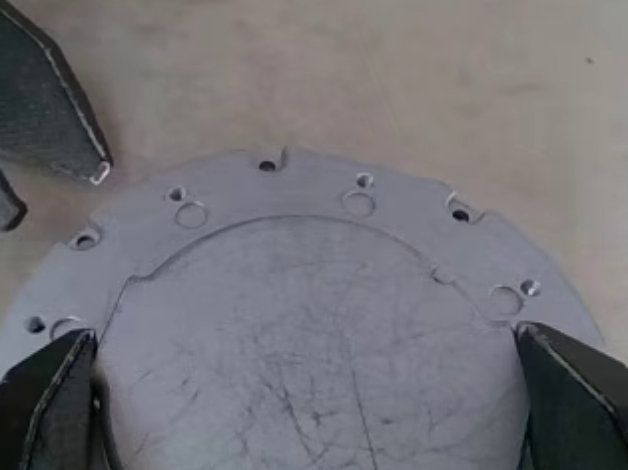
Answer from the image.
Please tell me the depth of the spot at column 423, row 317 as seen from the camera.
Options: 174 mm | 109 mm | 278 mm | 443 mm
109 mm
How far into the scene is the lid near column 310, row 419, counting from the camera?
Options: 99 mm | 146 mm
99 mm
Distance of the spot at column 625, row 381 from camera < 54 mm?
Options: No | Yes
No
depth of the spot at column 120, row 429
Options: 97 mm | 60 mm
97 mm
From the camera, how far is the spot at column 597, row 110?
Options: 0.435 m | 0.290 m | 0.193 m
0.193 m
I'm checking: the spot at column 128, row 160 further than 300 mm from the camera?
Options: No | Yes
No
